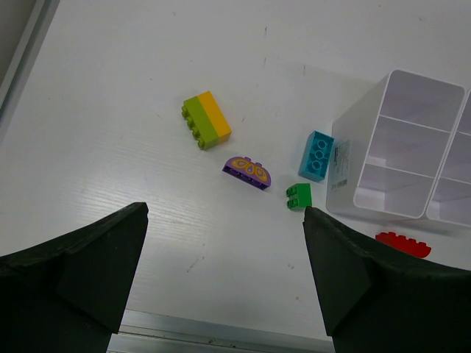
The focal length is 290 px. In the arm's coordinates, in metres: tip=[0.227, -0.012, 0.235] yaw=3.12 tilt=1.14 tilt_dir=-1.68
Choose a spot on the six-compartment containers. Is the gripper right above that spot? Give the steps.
Six-compartment containers: pixel (353, 170)
Spot straight below the gripper: (197, 235)
Error right in the image ≈ 0.178 m
Error up in the image ≈ 0.076 m
Image right, in the arm's axes = (cos(yaw), sin(yaw)) = (cos(3.12), sin(3.12)) = (-1.000, 0.022)
Image up, in the arm's axes = (-sin(yaw), cos(yaw)) = (-0.022, -1.000)
Move = error right * image right + error up * image up = 0.178 * (-1.000, 0.022) + 0.076 * (-0.022, -1.000) = (-0.180, -0.072) m
Goal = tip + move = (0.227, -0.012) + (-0.180, -0.072) = (0.047, -0.084) m
Length of the move = sqrt((-0.180)^2 + (-0.072)^2) = 0.194 m
Lined up (within 0.02 m)? 0.194 >= 0.02, so no
